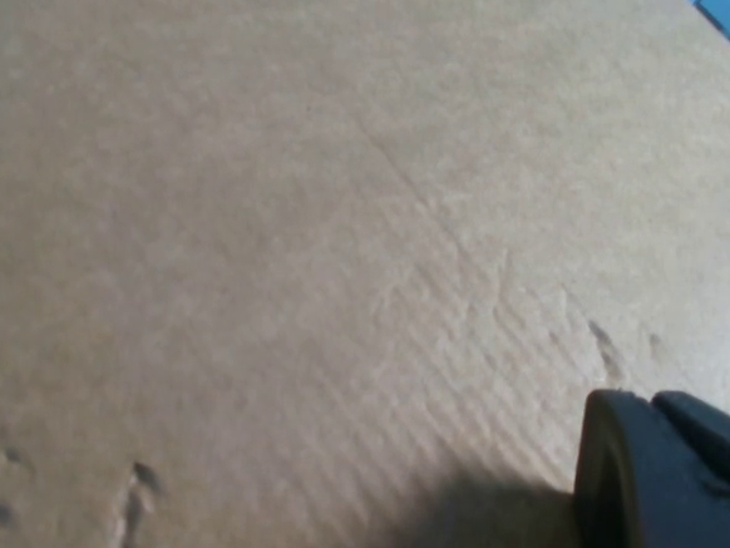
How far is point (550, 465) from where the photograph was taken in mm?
135

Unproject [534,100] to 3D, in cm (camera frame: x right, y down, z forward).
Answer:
(4.2, -4.3, 19.2)

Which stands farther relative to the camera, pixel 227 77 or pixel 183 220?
pixel 227 77

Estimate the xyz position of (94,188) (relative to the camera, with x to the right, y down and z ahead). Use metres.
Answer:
(-0.044, -0.014, 0.125)

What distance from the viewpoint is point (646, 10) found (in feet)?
0.797

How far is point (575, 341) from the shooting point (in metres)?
0.154

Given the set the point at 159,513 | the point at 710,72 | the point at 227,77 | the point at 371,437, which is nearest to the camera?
the point at 159,513

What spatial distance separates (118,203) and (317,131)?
1.81 inches

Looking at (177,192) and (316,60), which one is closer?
(177,192)

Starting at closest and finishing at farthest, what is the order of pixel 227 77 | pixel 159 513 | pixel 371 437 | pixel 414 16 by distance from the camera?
pixel 159 513
pixel 371 437
pixel 227 77
pixel 414 16

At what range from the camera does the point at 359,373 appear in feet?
0.420

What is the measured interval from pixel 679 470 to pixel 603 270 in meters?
0.083

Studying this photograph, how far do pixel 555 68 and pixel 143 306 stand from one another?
0.441ft

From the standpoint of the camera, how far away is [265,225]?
0.136 metres

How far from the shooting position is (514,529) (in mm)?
125

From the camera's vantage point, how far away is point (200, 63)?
0.493 ft

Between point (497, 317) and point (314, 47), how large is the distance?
0.072 m

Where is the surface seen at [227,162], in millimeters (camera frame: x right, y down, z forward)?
(-25, -21, 140)

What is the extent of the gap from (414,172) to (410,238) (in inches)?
0.70

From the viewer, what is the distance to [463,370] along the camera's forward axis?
5.42 inches

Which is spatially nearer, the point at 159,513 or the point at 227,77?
the point at 159,513

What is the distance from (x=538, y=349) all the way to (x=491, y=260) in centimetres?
2.1

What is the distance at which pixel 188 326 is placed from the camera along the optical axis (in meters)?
0.119
